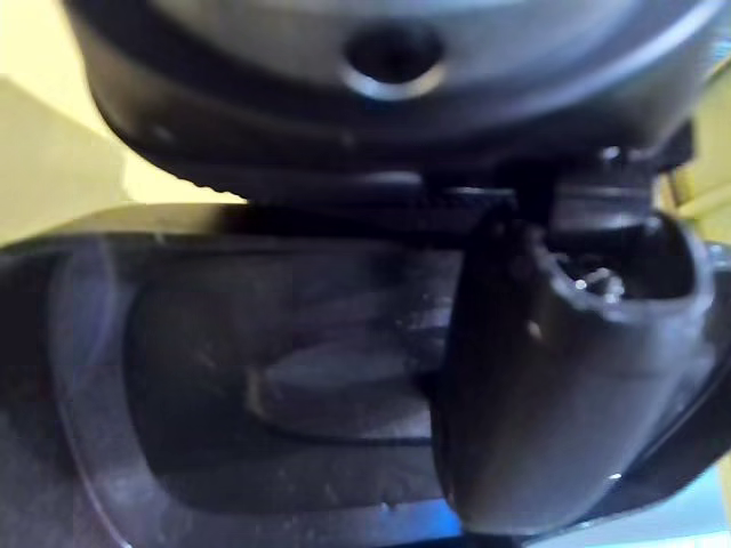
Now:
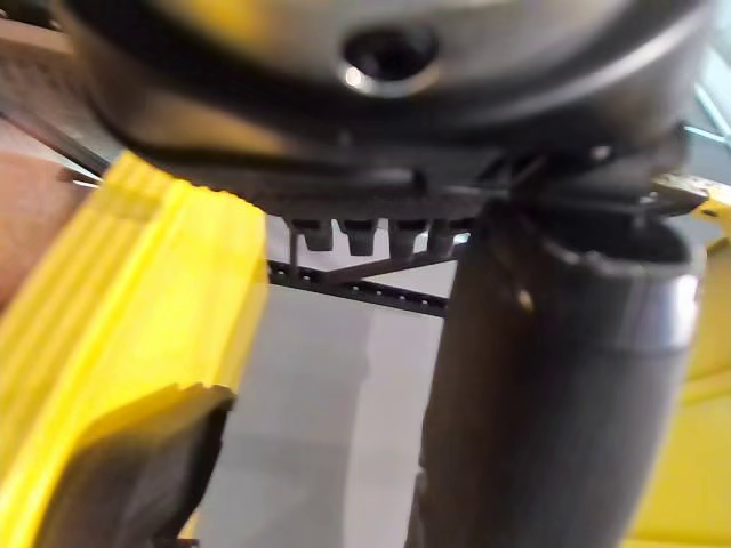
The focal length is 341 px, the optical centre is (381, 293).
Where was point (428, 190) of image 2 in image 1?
on the gripper
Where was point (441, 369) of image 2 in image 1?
on the gripper
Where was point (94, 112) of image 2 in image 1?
on the gripper
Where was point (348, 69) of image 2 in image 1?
moved
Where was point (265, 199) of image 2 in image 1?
on the gripper
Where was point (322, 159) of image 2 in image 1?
on the gripper
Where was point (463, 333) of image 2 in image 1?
on the gripper
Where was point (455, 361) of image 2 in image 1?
on the gripper
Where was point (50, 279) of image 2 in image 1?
out of view
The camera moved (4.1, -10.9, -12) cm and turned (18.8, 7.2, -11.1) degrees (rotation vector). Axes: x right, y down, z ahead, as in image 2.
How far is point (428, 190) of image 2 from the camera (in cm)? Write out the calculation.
Same point in image 1: it moves with the camera, so can't triangulate
Depth ≈ 5.6 cm
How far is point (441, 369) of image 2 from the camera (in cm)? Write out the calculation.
Same point in image 1: it moves with the camera, so can't triangulate
Depth ≈ 7.6 cm
